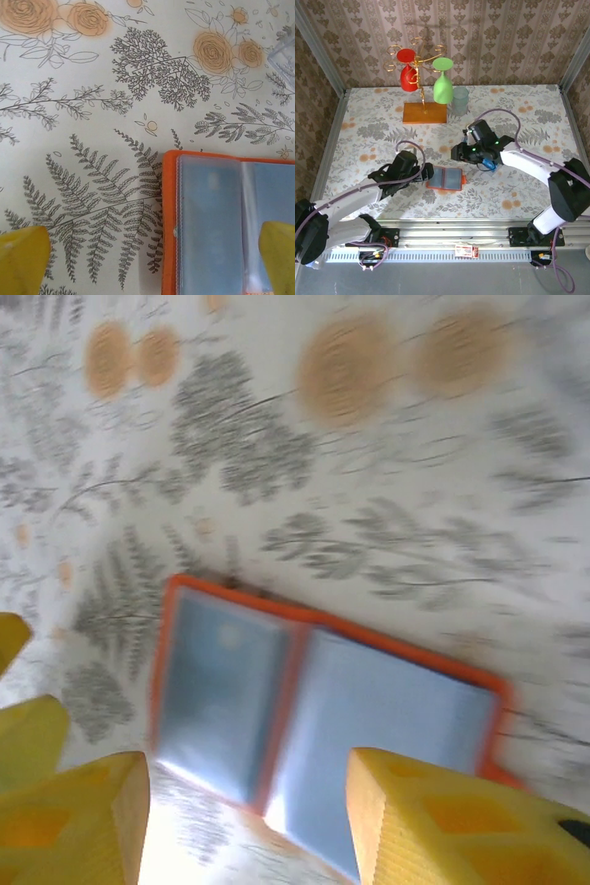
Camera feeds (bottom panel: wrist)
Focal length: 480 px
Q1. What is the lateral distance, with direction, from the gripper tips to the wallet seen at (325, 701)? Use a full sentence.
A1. The arm's lateral step to align the jaws with the wallet seen at (325, 701) is 3.3 cm to the right.

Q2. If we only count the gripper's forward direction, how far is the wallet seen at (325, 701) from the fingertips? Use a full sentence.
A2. The gripper's remaining advance to be level with the wallet seen at (325, 701) is 8.5 cm.

